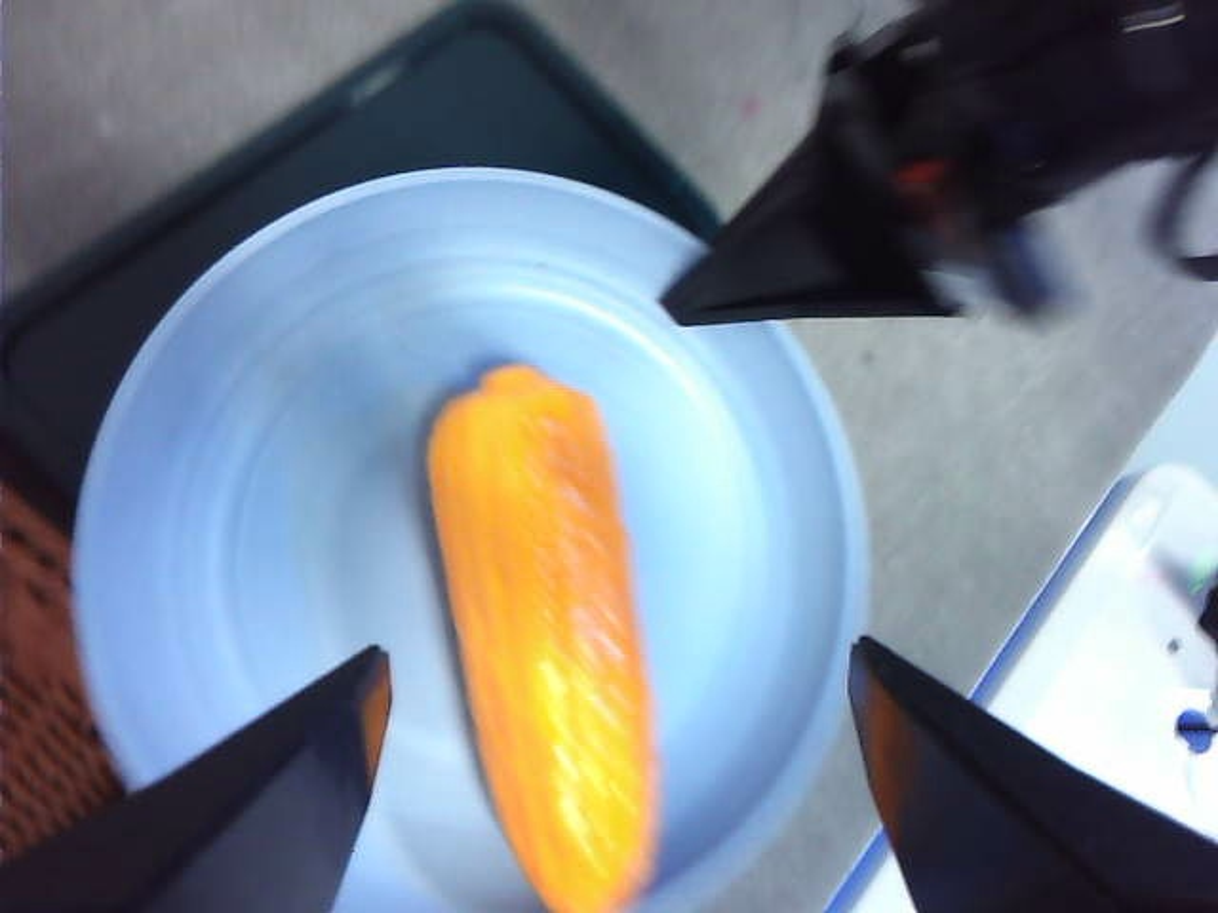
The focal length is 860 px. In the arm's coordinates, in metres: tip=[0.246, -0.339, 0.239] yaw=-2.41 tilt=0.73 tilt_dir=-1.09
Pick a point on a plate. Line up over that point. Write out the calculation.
Plate: pixel (246, 495)
Spot straight below the gripper: (541, 708)
Offset right in the image ≈ -0.081 m
Offset up in the image ≈ 0.059 m
Image right, in the arm's axes = (cos(yaw), sin(yaw)) = (cos(-2.41), sin(-2.41)) = (-0.744, -0.668)
Image up, in the arm's axes = (-sin(yaw), cos(yaw)) = (0.668, -0.744)
Move = offset right × image right + offset up × image up = -0.081 × (-0.744, -0.668) + 0.059 × (0.668, -0.744) = (0.100, 0.010) m
Target = tip + move = (0.246, -0.339) + (0.100, 0.010) = (0.346, -0.329) m
Distance to move = √(0.100² + 0.010²) = 0.100 m
Already lined up (within 0.02 m)? 0.100 ≥ 0.02, so no
